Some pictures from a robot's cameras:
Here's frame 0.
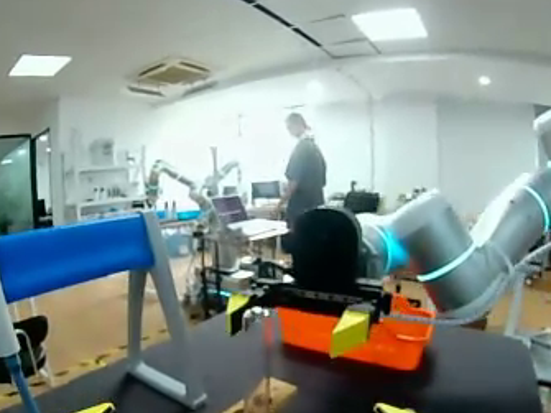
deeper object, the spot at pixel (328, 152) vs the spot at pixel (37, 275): the spot at pixel (328, 152)
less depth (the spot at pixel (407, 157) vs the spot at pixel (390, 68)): the spot at pixel (390, 68)
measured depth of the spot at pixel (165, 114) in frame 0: 18.4 feet
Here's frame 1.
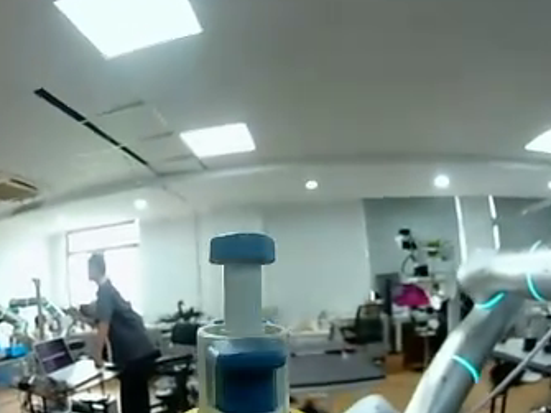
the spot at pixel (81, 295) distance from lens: 17.1 feet
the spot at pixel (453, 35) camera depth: 5.9 feet
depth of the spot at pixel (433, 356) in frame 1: 13.3 feet
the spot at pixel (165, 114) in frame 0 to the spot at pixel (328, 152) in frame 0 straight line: 9.1 feet
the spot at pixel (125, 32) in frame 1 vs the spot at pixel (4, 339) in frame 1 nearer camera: the spot at pixel (125, 32) in frame 1
